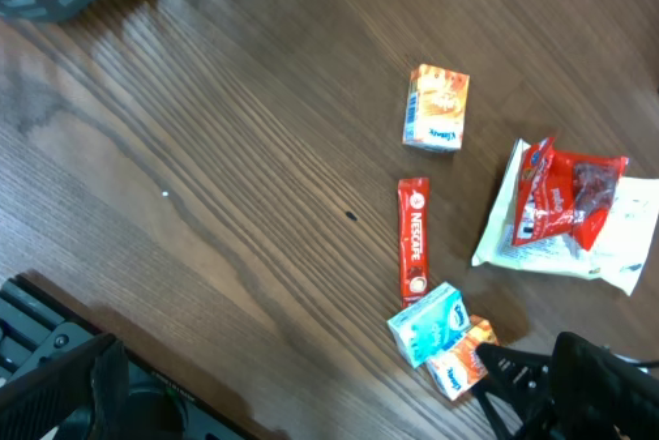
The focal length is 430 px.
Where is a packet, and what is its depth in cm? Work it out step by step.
Location: (437, 93)
Endpoints: (431, 149), (441, 68)
Size in pixels = √((441 - 431)² + (149 - 68)²) = 82 px
Real size ≈ 7.7 cm
Distance = focal length × real size / size in pixels = 430 × 7.7 / 82 = 40.4 cm
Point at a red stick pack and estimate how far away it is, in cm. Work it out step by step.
Location: (414, 187)
Endpoints: (413, 179), (413, 302)
Size in pixels = 302 - 179 = 123 px
Real size ≈ 12.2 cm
Distance = focal length × real size / size in pixels = 430 × 12.2 / 123 = 42.7 cm
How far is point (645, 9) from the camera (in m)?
0.506
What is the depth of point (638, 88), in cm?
50.7
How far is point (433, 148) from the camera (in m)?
0.408
